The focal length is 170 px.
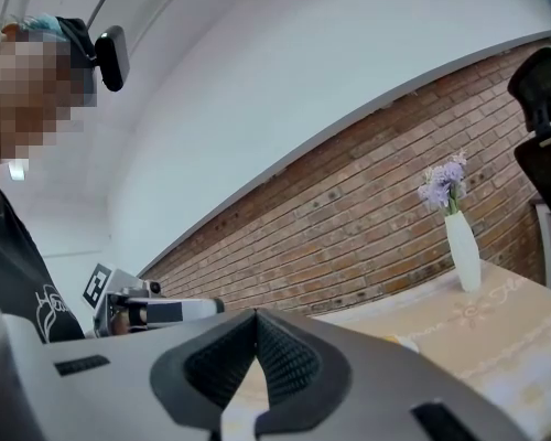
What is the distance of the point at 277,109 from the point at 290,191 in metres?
0.41

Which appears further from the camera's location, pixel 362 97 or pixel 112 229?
pixel 112 229

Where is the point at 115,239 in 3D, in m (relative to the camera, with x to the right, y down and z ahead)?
(-2.567, 0.293, 1.965)

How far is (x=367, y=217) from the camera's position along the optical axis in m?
0.69

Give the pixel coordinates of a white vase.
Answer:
(463, 246)

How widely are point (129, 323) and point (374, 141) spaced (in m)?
0.96

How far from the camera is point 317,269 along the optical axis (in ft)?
2.59

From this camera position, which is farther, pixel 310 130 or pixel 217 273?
pixel 217 273

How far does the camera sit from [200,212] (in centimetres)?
96.5

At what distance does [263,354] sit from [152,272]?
2136 millimetres

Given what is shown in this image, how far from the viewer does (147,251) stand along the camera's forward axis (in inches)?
53.24

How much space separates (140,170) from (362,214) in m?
2.02

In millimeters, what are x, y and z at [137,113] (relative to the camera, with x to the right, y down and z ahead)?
(-1608, -1325, 1402)

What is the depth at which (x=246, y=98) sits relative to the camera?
805 millimetres

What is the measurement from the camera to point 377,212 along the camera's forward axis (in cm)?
67.6

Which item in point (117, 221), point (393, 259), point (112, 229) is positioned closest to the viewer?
point (393, 259)

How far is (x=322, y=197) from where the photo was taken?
784 mm

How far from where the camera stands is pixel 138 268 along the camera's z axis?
1.50 metres
